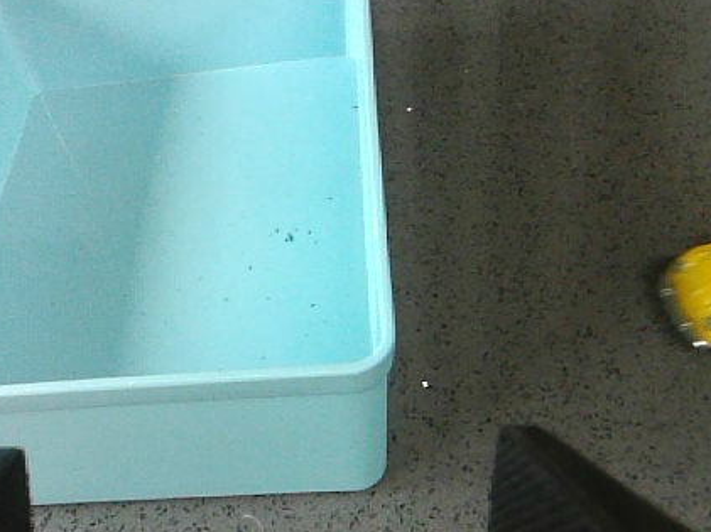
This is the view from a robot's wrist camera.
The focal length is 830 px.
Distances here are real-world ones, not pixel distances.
How far are pixel column 149, row 336 and pixel column 406, row 483 from each other? Use a full sentence.
Answer:
Measured point to point, pixel column 149, row 336 and pixel column 406, row 483 are 5.7 inches apart.
How far are pixel column 201, row 505 and pixel column 585, row 98 from each other? Use a full sentence.
Answer:
Measured point to point, pixel column 201, row 505 and pixel column 585, row 98 are 12.1 inches apart.
How far are pixel column 198, row 316 and pixel column 708, row 389 from each other? Use a full sentence.
Answer:
Measured point to point, pixel column 198, row 316 and pixel column 708, row 389 are 9.1 inches apart.
Is it the case that pixel column 585, row 98 is closer to the camera than pixel column 678, row 308? Write 1 for yes and 0 for no.
Answer:
0
